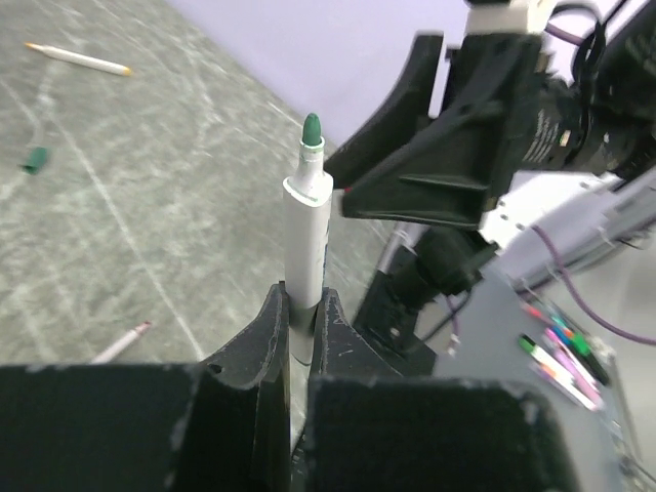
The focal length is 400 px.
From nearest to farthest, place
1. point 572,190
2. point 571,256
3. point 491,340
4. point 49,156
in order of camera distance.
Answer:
point 49,156 → point 572,190 → point 491,340 → point 571,256

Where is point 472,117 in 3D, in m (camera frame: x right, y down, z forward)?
(0.073, -0.066, 0.199)

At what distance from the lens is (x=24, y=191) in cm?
36.6

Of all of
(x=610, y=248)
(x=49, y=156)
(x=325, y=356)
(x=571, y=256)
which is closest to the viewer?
(x=325, y=356)

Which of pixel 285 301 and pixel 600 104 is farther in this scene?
pixel 600 104

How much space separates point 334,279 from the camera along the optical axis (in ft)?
1.731

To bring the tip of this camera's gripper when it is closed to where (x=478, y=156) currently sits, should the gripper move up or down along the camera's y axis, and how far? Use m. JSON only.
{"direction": "up", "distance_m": 0.068}

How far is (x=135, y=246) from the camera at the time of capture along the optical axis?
0.396 m

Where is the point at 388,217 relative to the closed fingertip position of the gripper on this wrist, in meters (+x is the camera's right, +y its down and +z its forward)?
(0.041, -0.035, 0.075)

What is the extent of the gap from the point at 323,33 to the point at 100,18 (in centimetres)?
34.9

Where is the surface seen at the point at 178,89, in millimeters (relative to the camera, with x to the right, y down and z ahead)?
(-217, -233, 584)

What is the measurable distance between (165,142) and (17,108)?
150 millimetres

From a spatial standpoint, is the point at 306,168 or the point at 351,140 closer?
the point at 306,168

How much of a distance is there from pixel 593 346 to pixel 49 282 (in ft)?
3.060

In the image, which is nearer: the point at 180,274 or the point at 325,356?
the point at 325,356

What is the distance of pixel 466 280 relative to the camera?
1.527 feet

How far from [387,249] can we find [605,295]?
57.2cm

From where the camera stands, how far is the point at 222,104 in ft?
2.053

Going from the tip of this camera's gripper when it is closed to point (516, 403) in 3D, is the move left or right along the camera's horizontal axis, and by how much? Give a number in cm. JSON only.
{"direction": "right", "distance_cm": 2.1}

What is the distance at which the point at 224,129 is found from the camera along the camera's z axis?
589 mm

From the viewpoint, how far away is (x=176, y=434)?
31mm

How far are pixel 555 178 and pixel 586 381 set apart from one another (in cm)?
45.3

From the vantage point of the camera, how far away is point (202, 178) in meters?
0.503

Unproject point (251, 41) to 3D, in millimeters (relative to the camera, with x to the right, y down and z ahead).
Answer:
(-141, -390, 750)

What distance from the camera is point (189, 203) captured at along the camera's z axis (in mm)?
468

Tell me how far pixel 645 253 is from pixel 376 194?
84.2 cm

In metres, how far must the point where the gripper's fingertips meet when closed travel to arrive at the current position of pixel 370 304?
0.383
